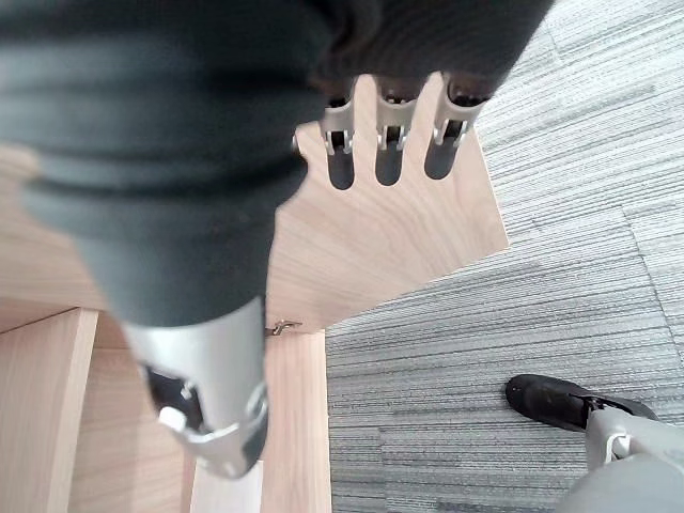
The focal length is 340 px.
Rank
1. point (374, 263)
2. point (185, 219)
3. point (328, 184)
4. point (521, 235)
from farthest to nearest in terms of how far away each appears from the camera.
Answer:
point (521, 235) > point (374, 263) > point (328, 184) > point (185, 219)

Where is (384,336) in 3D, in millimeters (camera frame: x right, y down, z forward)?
(117, 128, 678)

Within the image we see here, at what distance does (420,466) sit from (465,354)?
209 mm

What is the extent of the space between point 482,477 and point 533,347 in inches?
8.67

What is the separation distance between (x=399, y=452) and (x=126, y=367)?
489 millimetres

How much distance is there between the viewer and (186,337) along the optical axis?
0.244 feet

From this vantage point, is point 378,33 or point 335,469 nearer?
point 378,33

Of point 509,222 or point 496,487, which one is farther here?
point 509,222

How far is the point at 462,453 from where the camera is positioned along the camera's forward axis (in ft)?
1.827

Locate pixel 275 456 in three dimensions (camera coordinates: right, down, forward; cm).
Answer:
(-8.7, 31.7, 58.3)

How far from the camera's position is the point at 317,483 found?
23.79 inches

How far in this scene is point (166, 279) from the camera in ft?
0.211

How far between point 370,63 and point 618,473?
25.9 centimetres

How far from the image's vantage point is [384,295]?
0.655 meters

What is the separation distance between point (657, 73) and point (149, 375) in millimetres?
837

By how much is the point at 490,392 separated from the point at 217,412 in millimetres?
579

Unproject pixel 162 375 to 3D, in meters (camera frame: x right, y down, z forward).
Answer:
(-0.039, 0.024, 0.080)

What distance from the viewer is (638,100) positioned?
1.823 ft

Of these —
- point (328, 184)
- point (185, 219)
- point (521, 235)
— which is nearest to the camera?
point (185, 219)

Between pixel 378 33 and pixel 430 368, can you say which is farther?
pixel 430 368

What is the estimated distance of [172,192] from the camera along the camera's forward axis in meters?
0.055

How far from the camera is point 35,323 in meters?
0.305

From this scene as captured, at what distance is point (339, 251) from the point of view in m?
0.391
